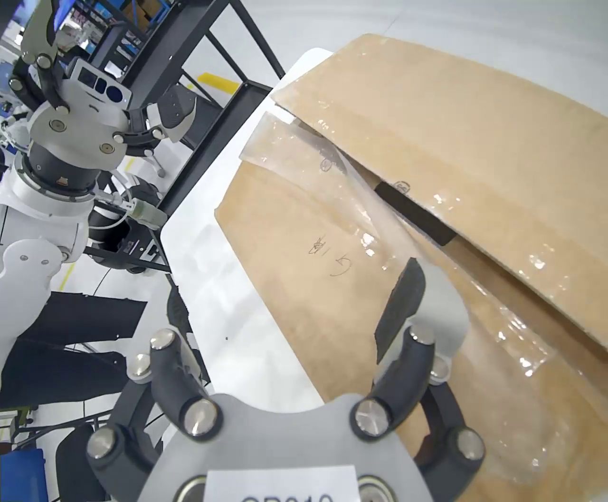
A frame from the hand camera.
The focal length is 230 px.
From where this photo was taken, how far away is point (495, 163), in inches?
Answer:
~4.9in
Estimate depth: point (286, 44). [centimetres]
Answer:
~151.3cm
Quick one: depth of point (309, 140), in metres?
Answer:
~0.206m
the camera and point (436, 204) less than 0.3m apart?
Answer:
yes
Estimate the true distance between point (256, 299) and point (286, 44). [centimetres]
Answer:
~189.1cm
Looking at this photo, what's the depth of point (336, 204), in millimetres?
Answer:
~179mm
